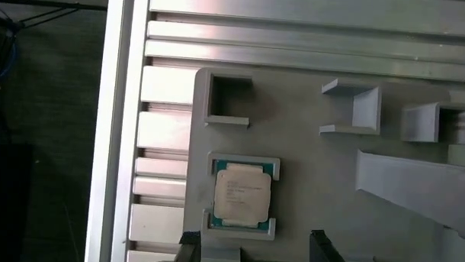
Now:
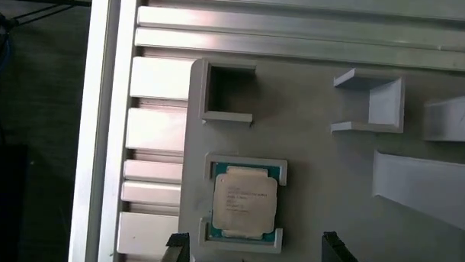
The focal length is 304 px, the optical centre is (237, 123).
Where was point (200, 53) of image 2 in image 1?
[204, 63]
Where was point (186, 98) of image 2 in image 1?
[191, 103]
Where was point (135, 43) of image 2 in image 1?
[145, 54]
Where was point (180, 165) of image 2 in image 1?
[185, 162]
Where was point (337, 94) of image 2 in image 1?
[325, 100]
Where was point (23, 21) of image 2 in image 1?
[29, 24]
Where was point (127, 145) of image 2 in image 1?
[138, 144]
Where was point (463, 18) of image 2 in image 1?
[438, 33]
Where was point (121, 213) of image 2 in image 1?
[133, 205]
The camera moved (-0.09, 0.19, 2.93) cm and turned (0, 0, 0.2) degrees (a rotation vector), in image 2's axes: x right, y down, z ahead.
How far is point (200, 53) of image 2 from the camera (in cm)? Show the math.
Same point in image 1: (204, 63)
Lens distortion: small
Corrected for the turn = (204, 63) rotated by (0, 0, -0.2) degrees = (204, 63)
Shift in y = 63 - 53 = 10 px
Pixels from centre = 63 - 123 = -60 px
Depth = (focal length * move down - pixels from centre * move ahead) / shift = (304 * 0.19 - (-60) * 2.93) / 10 = (57.76 - (-175.8)) / 10 = 233.56 / 10 = 23.4 cm
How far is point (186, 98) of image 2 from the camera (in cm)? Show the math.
Same point in image 1: (191, 103)
Lens distortion: small
Corrected for the turn = (191, 103) rotated by (0, 0, -0.2) degrees = (191, 103)
Shift in x = 191 - 186 = 5 px, too small to triangulate
Depth ~ 23.3 cm
